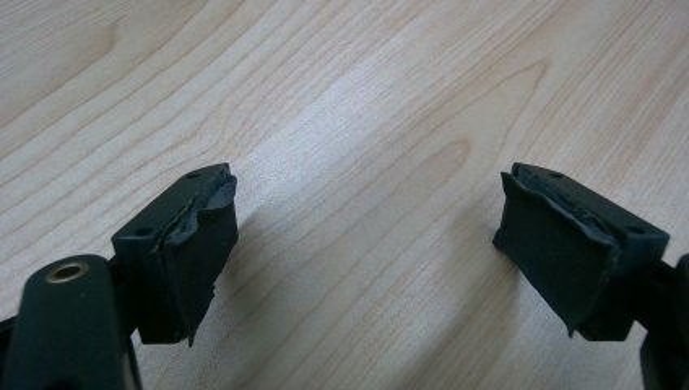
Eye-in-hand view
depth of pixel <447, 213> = 105 mm.
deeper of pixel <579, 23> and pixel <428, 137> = Pixel <579, 23>.
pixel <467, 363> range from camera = 88 mm.
